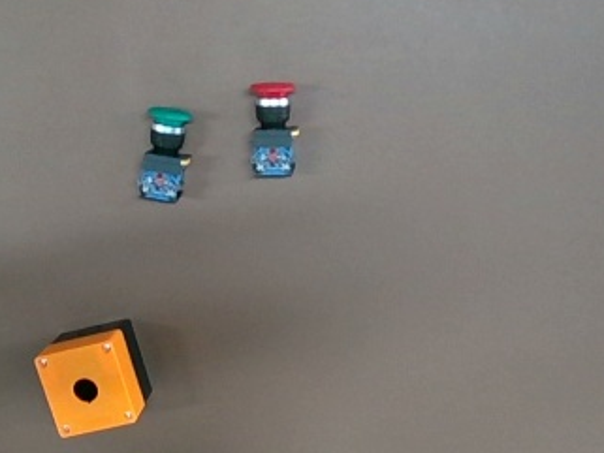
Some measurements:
straight-line distance point (569, 6) to the orange box near (91, 380) - 520 millimeters
the green-capped button near (166, 153) to point (431, 93) straight line - 235 millimeters
the green-capped button near (166, 153) range from camera - 632 millimeters
point (268, 307) depth from viewpoint - 674 millimeters
